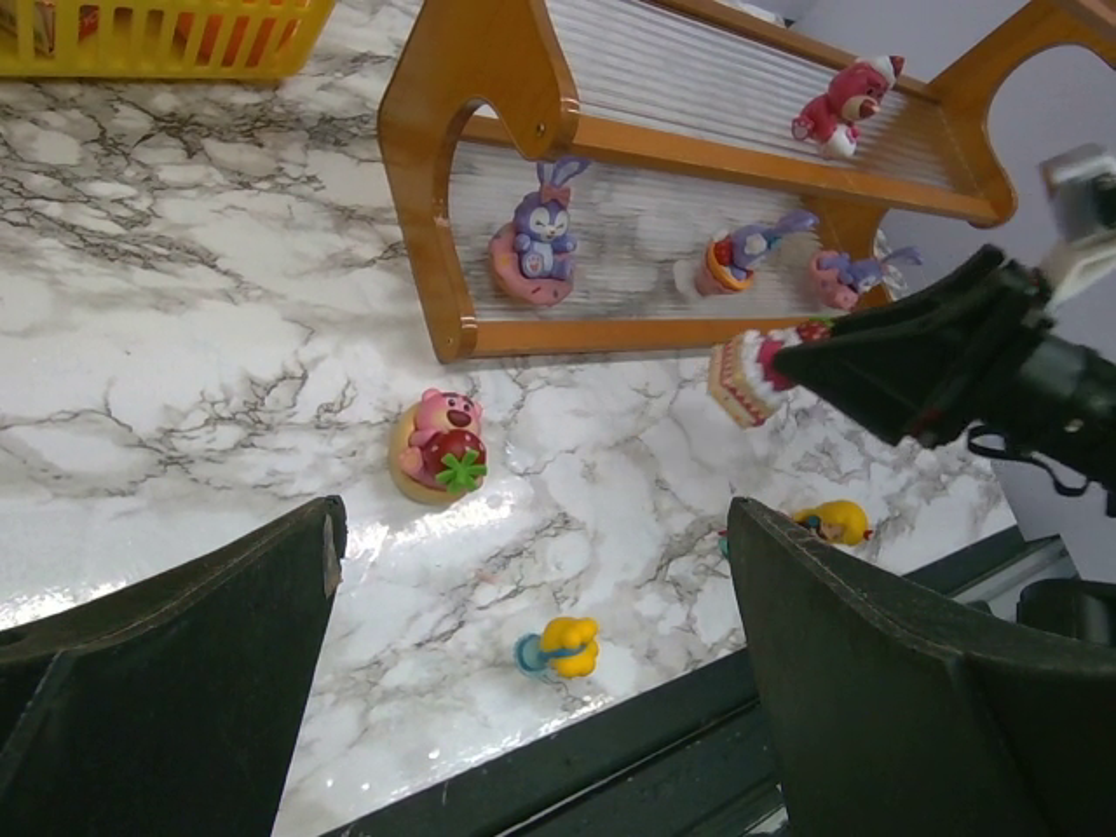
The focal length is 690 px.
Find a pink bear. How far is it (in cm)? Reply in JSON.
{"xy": [443, 410], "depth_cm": 37.3}
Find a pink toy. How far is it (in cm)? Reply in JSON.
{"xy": [858, 88], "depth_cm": 41.5}
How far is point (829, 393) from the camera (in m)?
0.377
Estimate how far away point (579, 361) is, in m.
0.486
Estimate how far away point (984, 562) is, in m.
0.671
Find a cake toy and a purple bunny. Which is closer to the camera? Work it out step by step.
Cake toy: at (436, 454), depth ≈ 35.2 cm
Purple bunny: at (541, 218), depth ≈ 42.6 cm
Depths: 35.2 < 42.6
Answer: cake toy
